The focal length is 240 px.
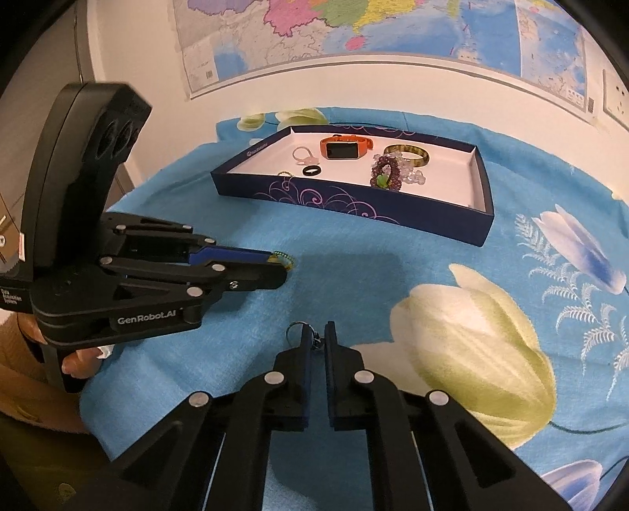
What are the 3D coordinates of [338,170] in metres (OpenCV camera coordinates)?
(0.027, -0.121, 0.270)

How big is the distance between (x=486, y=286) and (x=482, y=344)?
46mm

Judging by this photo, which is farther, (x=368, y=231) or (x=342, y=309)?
(x=368, y=231)

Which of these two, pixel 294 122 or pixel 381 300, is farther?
pixel 294 122

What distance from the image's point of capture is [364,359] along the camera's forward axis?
12.1 cm

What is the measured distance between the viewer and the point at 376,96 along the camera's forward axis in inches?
12.98

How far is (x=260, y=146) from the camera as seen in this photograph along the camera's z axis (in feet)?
1.03

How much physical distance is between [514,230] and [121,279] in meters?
0.29

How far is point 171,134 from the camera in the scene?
650 millimetres

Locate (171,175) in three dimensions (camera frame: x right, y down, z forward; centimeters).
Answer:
(-28.0, -18.6, 37.8)

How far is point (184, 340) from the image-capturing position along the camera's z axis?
0.14 m

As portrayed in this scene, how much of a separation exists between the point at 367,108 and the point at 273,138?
18.1 cm

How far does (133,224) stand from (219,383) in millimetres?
117

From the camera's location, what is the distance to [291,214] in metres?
0.22

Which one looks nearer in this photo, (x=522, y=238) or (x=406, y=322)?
(x=406, y=322)

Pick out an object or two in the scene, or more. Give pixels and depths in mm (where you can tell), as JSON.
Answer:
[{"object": "tray", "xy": [354, 204], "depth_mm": 198}, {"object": "thin silver ring", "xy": [295, 329]}]

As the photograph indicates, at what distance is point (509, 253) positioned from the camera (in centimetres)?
15.3

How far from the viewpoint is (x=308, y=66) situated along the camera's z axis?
1.096 feet
